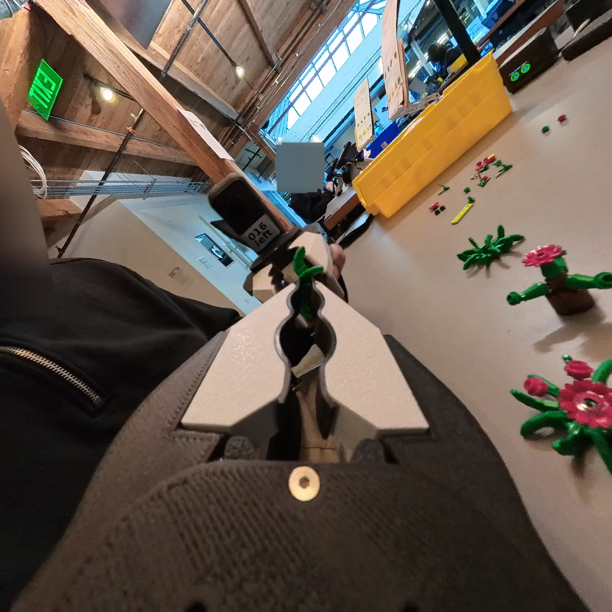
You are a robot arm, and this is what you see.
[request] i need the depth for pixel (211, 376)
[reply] 8 cm
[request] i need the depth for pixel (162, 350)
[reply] 28 cm
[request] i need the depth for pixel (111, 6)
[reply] 171 cm
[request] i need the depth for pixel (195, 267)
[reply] 429 cm
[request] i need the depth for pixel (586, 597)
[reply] 7 cm
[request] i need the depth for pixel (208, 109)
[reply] 480 cm
